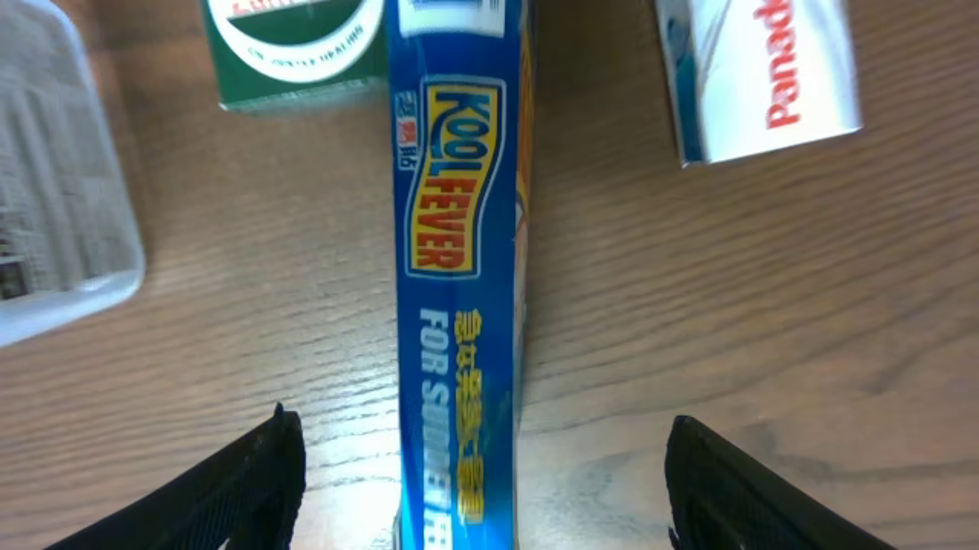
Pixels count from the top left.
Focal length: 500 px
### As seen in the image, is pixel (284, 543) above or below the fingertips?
Below

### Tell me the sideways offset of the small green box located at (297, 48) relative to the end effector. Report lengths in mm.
60 mm left

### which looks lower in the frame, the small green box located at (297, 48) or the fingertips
The fingertips

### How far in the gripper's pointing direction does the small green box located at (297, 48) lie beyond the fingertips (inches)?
Roughly 4 in

